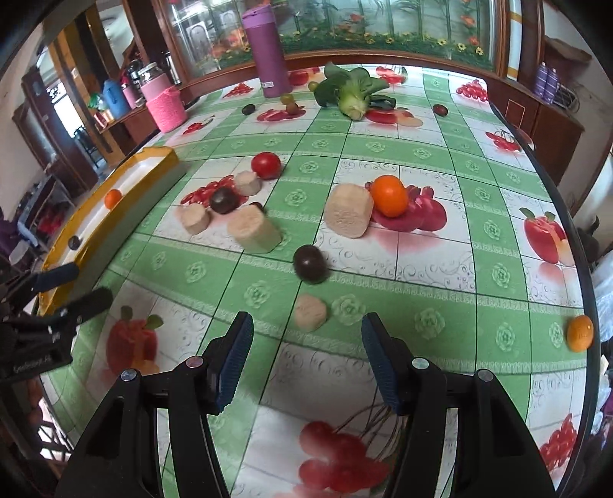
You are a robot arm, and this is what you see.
**Question:** Can you work out the 3D position of the leafy vegetable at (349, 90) relative to the camera? Please use x right, y down, z forward and give the numbers in centimeters.
**Answer:** [6.8, -24.5, 28.3]

